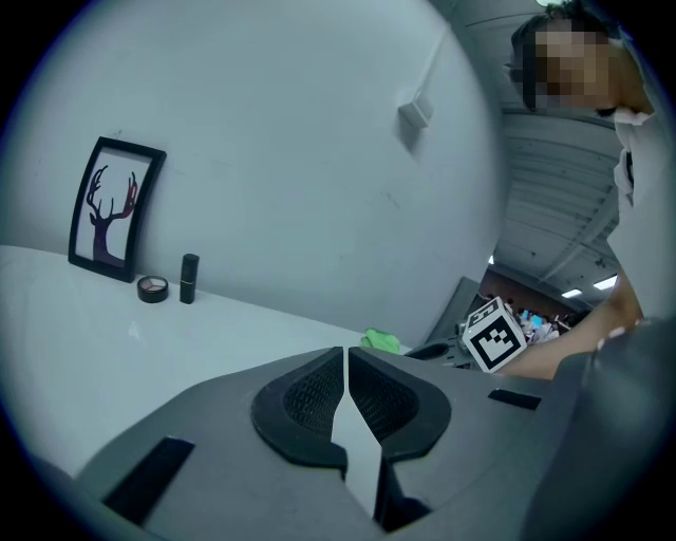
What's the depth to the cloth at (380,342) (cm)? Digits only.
26.2
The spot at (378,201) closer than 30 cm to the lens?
no
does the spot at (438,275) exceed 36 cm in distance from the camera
yes
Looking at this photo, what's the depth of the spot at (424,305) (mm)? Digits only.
745
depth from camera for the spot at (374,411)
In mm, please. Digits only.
74
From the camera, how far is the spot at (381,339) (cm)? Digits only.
27.1
